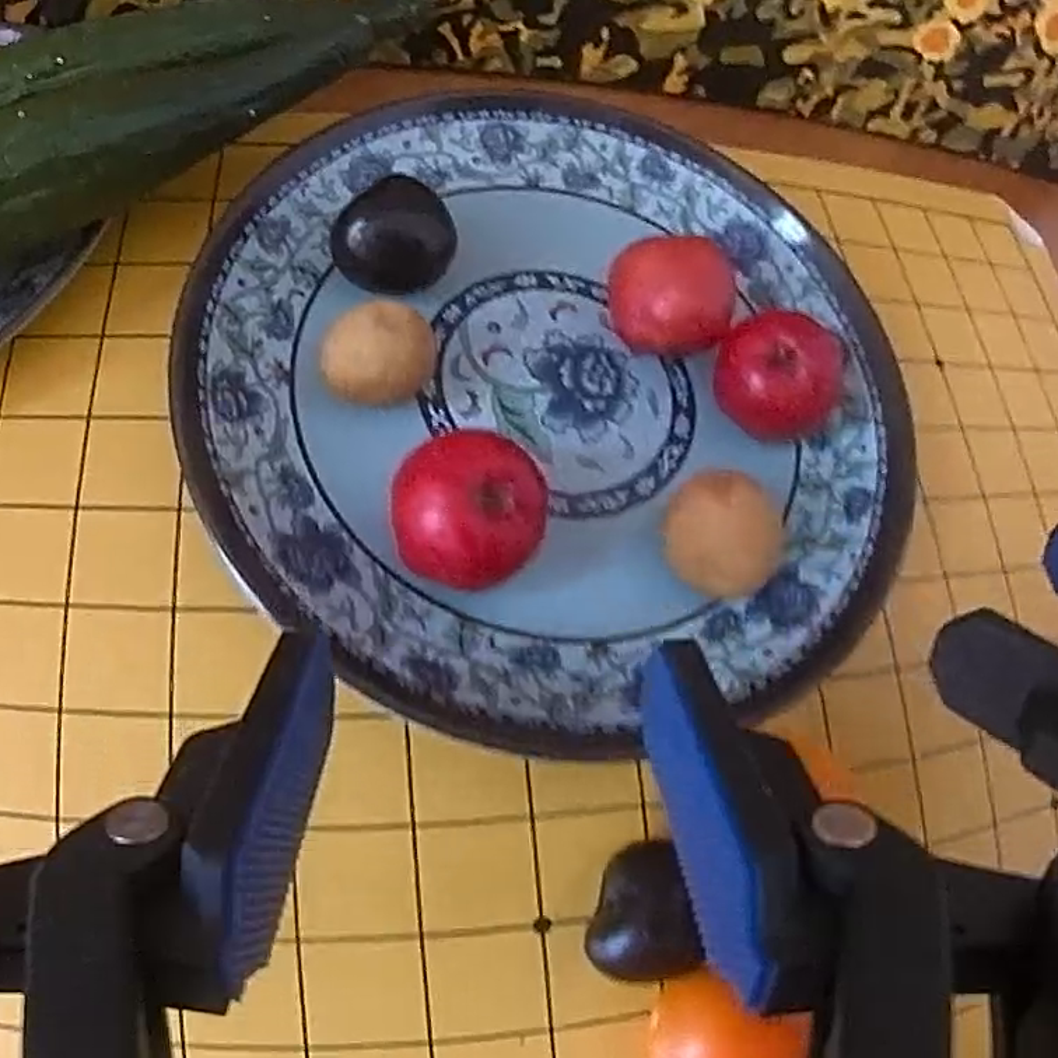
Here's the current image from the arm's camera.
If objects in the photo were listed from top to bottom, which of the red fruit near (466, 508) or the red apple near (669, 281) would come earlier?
The red apple.

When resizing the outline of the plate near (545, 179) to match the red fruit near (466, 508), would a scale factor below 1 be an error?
No.

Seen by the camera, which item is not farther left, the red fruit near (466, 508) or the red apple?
The red apple.

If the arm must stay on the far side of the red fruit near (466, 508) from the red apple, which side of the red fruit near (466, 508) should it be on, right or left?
Left.

